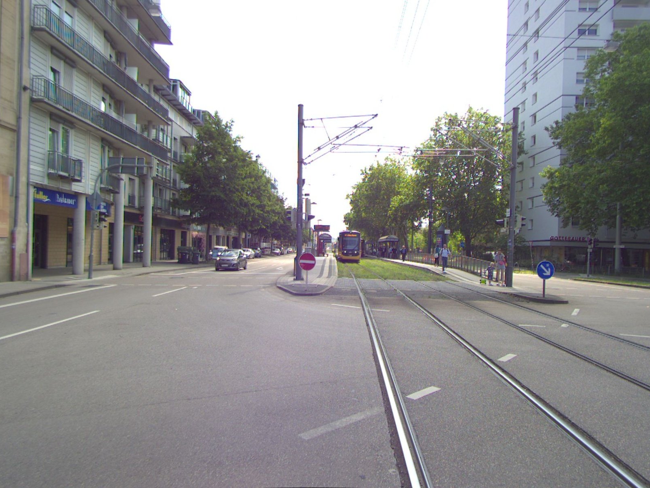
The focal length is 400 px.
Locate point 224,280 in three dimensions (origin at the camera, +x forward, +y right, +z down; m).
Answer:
(17.87, -4.55, 1.58)

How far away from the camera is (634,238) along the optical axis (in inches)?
1928

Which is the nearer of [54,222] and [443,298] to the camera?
[443,298]

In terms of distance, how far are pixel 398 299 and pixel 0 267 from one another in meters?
14.4

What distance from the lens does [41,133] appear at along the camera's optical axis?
16.8 m

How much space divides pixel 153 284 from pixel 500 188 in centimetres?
5262

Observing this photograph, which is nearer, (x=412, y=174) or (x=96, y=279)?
(x=96, y=279)

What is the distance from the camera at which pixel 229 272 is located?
23443mm

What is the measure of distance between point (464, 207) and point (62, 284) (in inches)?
1992

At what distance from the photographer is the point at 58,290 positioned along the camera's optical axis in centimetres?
1374

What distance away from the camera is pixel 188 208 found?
116 ft

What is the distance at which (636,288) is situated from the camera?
18707 mm

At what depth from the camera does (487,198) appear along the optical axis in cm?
5542

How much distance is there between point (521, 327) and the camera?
8.17 meters

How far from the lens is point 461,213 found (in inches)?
2252

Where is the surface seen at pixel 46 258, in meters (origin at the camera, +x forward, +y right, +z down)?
(22.63, -16.10, 0.82)

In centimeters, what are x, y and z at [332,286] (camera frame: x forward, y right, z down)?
(1539, 29, 156)

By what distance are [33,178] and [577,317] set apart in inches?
779

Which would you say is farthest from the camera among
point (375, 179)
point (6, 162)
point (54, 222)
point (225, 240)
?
point (375, 179)

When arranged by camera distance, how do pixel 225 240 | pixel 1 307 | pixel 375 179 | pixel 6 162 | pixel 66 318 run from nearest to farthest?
pixel 66 318 → pixel 1 307 → pixel 6 162 → pixel 225 240 → pixel 375 179

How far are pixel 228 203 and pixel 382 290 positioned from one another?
25.2 metres

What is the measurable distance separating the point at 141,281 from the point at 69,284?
271 centimetres

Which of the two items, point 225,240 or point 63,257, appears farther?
point 225,240
